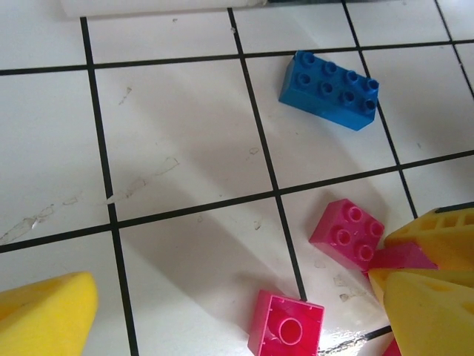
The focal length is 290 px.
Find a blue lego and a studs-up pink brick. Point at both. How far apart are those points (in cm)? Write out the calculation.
Blue lego: pixel (320, 88), depth ≈ 18.9 cm
Studs-up pink brick: pixel (348, 233), depth ≈ 16.9 cm
Difference in the image plane ≈ 9.1 cm
Depth difference = 18.9 − 16.9 = 2.0 cm
Straight-line distance = √(difference in the image plane² + depth difference²) = √(9.1² + 2.0²) = 9.3 cm
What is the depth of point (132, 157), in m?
0.17
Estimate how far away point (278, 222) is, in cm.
18.6
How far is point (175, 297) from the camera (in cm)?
16.2
